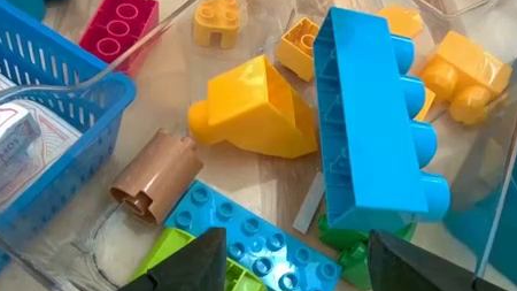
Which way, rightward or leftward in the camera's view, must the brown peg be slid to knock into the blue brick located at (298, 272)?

rightward

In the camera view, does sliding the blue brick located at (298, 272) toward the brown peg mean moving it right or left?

left

